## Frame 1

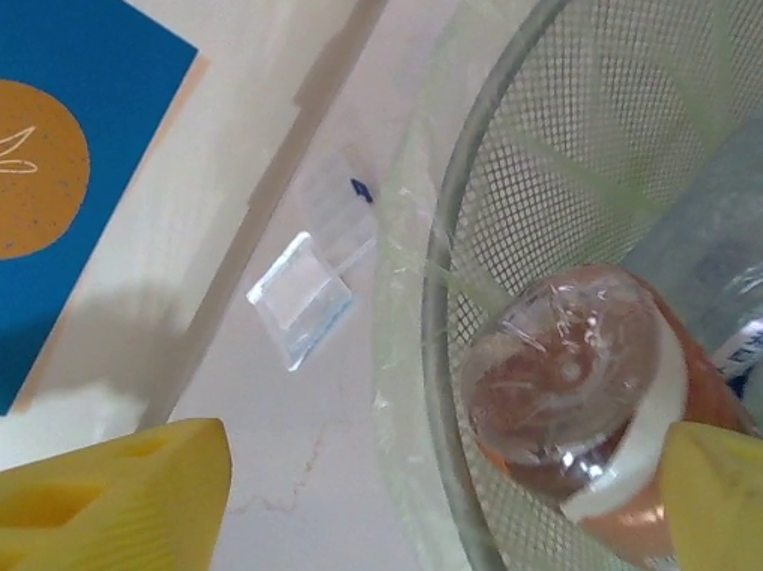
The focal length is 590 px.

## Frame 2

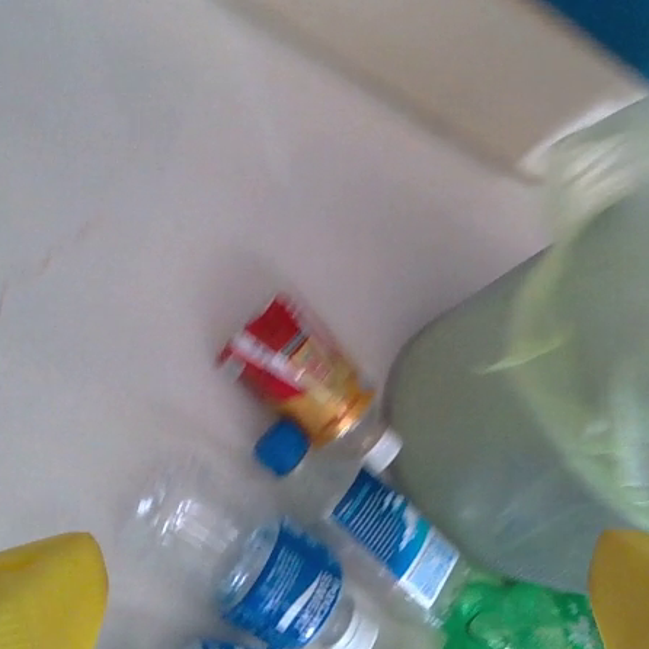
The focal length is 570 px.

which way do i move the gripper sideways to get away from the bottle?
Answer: Left.
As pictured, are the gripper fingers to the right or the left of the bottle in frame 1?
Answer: Left.
